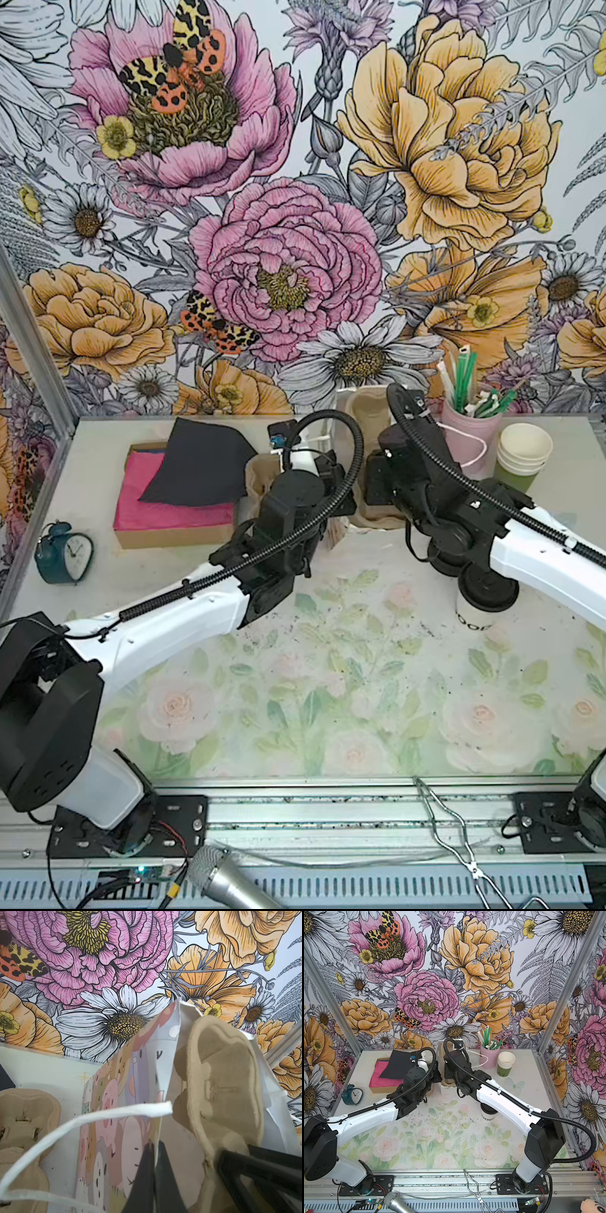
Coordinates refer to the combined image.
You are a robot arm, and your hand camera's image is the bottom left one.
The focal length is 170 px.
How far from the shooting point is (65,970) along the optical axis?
0.368m

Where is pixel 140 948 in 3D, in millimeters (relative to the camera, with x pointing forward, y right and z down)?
(365, -21, -231)

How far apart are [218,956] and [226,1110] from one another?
375 mm

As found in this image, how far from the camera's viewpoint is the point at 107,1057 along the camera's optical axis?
53.3cm

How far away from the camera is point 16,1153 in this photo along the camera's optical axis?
0.236 metres

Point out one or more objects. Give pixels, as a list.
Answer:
- paper bag (118, 1094)

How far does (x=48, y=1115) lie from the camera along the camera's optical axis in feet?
1.019

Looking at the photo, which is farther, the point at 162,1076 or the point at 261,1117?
the point at 261,1117

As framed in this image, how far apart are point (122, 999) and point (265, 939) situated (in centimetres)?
37.4

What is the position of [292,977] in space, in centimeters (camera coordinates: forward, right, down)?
(47.2, 40.3, -22.5)

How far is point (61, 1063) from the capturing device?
0.456 metres

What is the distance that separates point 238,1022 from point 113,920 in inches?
17.13

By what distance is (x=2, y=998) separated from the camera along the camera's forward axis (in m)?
0.382

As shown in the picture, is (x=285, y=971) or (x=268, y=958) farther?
(x=285, y=971)

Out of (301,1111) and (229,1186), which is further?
(301,1111)

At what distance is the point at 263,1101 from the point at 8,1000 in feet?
1.668

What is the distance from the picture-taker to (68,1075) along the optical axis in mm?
439

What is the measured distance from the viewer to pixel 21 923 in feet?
1.015
